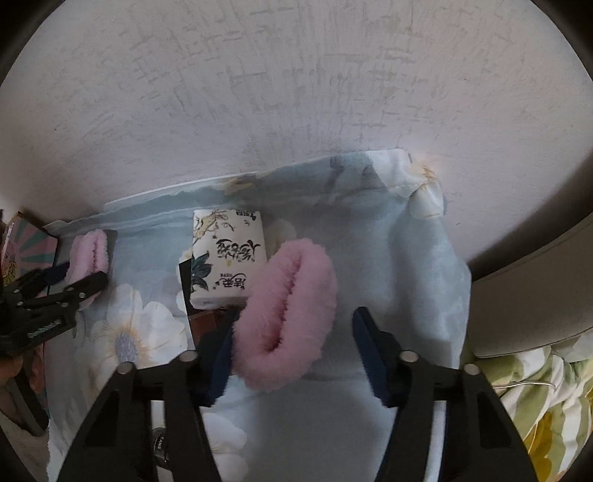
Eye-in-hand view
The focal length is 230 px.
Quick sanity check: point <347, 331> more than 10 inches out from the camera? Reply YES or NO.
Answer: NO
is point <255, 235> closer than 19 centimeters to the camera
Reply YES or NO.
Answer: YES
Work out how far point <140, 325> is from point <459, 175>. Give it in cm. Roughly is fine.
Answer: 29
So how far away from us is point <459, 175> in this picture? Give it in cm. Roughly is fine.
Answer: 13
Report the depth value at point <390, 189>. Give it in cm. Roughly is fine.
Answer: 14
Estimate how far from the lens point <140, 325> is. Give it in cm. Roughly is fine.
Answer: 16
